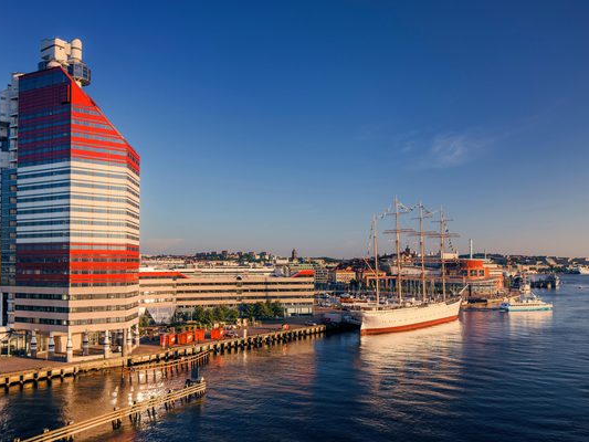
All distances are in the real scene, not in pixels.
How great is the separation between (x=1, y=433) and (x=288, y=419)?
113ft

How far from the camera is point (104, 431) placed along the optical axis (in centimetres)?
5758

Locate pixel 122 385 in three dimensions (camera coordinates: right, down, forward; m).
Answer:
(-28.45, 27.13, 79.69)

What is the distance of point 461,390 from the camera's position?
76573 mm

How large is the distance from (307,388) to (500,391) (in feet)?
98.9

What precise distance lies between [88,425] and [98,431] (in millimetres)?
2139

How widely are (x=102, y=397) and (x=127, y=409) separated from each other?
46.0 feet

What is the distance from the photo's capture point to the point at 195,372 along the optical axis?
75.1 m

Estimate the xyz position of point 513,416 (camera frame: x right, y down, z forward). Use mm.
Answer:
(29140, 26033, 64784)

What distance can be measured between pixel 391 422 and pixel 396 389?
1603 centimetres

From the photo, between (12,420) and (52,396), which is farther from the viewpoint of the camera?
(52,396)

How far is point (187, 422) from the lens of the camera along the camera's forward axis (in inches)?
2447

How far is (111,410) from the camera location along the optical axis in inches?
2563

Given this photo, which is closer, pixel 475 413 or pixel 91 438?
pixel 91 438

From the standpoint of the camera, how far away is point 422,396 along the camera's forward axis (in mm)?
73767

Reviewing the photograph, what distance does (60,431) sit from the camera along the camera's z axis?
173 ft

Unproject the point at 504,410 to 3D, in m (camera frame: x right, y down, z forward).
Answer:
(28.99, 26.23, 67.16)

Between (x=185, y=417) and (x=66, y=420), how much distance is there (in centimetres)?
1456

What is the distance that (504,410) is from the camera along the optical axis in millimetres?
67157

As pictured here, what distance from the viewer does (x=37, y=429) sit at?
191 feet

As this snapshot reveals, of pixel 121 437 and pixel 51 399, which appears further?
pixel 51 399
